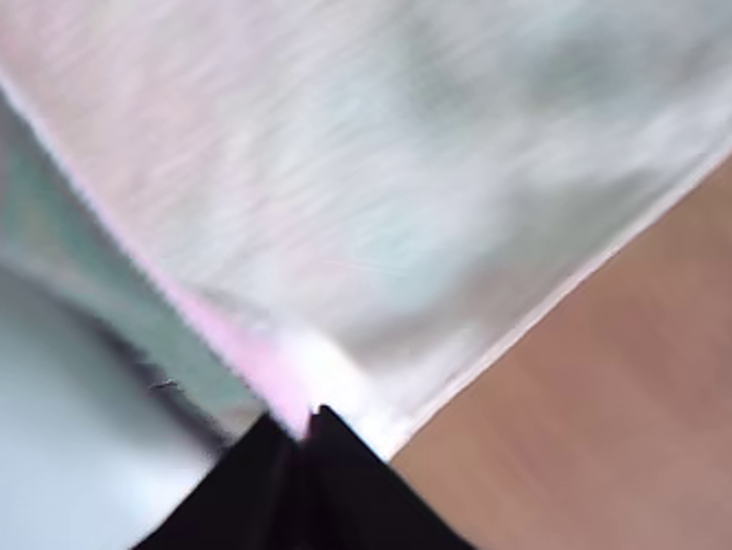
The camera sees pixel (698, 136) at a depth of 25 centimetres.
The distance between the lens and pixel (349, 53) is 24 centimetres.
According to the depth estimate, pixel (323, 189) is 24 centimetres from the camera.
